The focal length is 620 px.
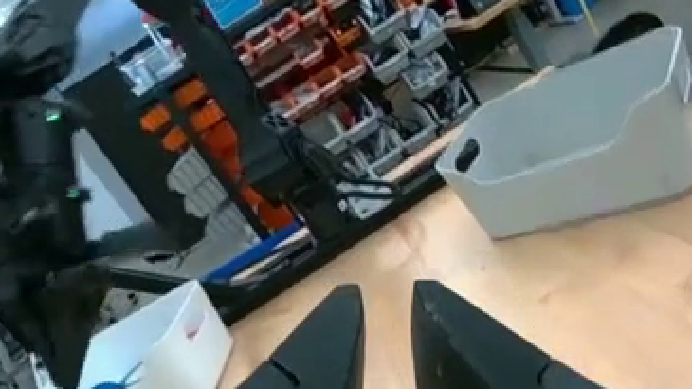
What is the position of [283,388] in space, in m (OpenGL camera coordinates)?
(-0.007, -0.021, -0.067)

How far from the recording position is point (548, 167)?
469 mm

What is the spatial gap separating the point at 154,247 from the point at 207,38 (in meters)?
0.323

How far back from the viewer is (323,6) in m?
2.252

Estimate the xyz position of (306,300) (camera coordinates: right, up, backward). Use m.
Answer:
(-0.044, -0.116, -0.668)

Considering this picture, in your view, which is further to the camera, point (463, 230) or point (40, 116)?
point (463, 230)

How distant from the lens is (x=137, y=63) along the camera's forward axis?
291.0cm

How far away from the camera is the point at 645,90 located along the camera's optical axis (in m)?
0.533

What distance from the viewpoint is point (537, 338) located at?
0.396 m

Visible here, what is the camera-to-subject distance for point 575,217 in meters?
0.485

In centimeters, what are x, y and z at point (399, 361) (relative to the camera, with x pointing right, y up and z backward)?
(4.0, -12.6, -46.5)

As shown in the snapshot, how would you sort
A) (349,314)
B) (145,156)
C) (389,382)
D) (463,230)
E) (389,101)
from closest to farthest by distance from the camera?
(349,314) → (389,382) → (463,230) → (389,101) → (145,156)

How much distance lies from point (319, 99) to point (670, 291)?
6.679 ft

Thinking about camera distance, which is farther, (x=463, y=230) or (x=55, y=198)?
(x=463, y=230)

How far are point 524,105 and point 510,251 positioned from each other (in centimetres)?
15.7

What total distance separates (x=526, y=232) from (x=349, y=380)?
0.470 m

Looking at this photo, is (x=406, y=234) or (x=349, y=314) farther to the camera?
(x=406, y=234)

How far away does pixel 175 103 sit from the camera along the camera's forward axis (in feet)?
9.034

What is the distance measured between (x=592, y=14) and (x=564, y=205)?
420.5 centimetres

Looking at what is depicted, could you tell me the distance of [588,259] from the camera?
1.443 feet

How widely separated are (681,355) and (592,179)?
168 millimetres

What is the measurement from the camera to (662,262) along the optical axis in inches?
15.44

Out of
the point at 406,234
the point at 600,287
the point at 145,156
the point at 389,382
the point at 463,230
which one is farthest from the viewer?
the point at 145,156
